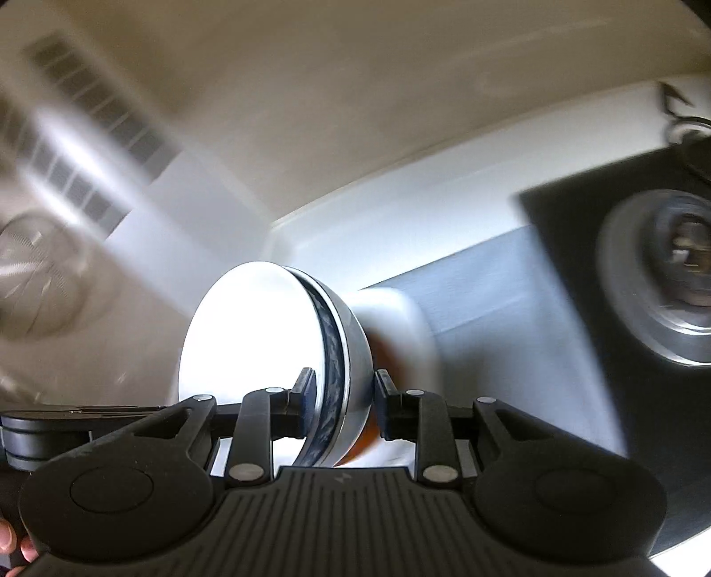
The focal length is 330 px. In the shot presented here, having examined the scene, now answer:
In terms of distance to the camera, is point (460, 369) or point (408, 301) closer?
point (460, 369)

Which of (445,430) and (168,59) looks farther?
(168,59)

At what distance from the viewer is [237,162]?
1.418 feet

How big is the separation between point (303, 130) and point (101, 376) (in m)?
0.428

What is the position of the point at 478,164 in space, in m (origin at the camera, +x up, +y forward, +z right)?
(0.184, 0.398, 0.173)

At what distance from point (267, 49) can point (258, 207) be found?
25.3 centimetres

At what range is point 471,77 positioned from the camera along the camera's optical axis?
1.027 feet

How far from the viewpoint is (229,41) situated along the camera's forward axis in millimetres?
284

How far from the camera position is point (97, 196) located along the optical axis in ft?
0.995

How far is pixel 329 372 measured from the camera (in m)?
0.137

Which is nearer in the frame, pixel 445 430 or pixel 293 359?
pixel 445 430

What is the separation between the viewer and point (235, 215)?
46.2 centimetres

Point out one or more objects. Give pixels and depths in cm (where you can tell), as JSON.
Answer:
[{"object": "burner", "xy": [667, 284]}, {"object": "white bowl", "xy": [249, 337], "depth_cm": 18.6}, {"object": "white plate", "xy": [400, 320], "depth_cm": 30.9}, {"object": "mat", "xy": [489, 289], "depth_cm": 30.5}, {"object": "grey outer bowl", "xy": [356, 355], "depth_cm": 14.6}]

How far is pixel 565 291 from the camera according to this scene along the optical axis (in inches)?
10.11

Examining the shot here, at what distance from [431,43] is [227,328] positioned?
1.193 feet

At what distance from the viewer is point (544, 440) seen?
6.1cm

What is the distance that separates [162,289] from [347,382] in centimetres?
42.4

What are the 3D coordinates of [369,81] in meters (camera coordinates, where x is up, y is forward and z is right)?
(0.262, 0.332, 0.022)
